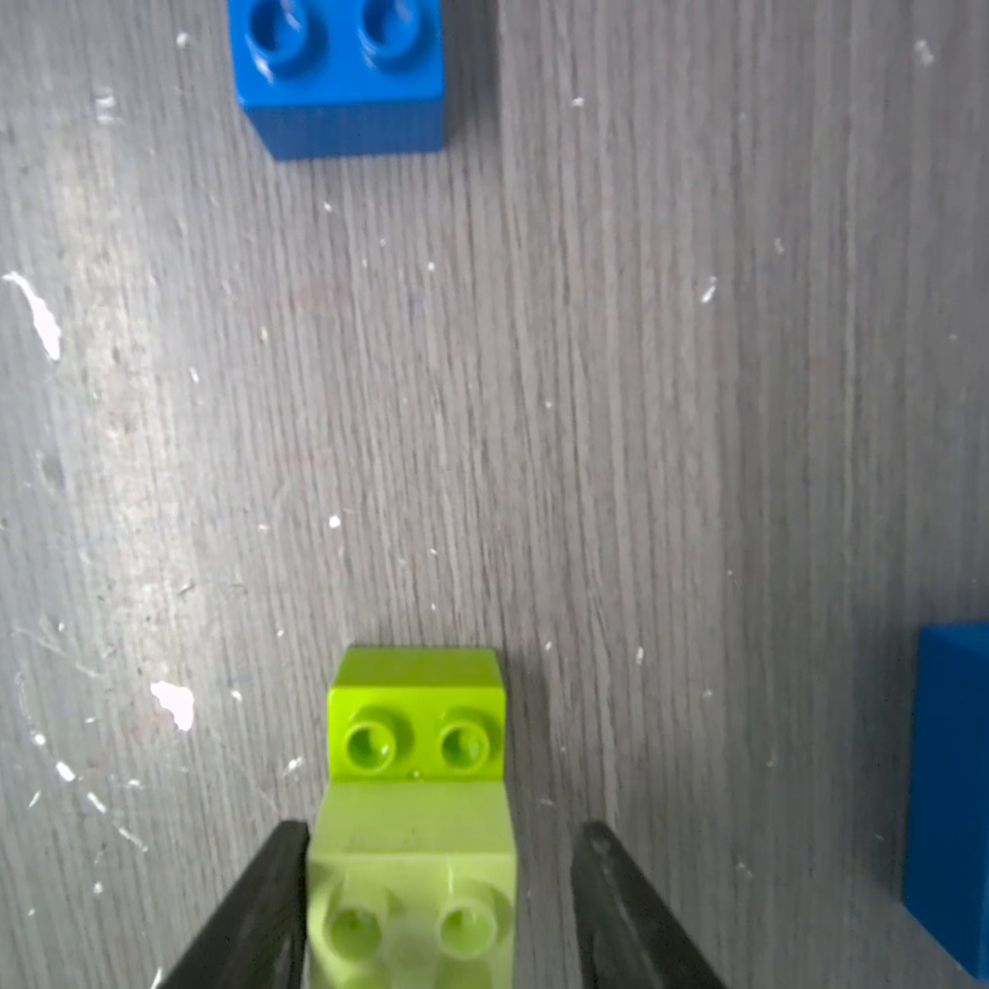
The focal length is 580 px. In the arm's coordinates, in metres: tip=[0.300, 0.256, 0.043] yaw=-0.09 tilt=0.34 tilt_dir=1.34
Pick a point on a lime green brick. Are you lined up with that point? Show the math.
Lime green brick: at (414, 706)
Where the gripper would land: (463, 849)
Error right in the image ≈ -0.008 m
Error up in the image ≈ 0.020 m
Image right, in the arm's axes = (cos(yaw), sin(yaw)) = (cos(-0.09), sin(-0.09)) = (0.996, -0.090)
Image up, in the arm's axes = (-sin(yaw), cos(yaw)) = (0.090, 0.996)
Move = error right · image right + error up · image up = -0.008 · (0.996, -0.090) + 0.020 · (0.090, 0.996) = (-0.006, 0.021) m
Target = tip + move = (0.300, 0.256) + (-0.006, 0.021) = (0.294, 0.277) m
Distance to move = √((-0.006)² + 0.021²) = 0.022 m
Lined up (within 0.02 m)? 0.022 ≥ 0.02, so no
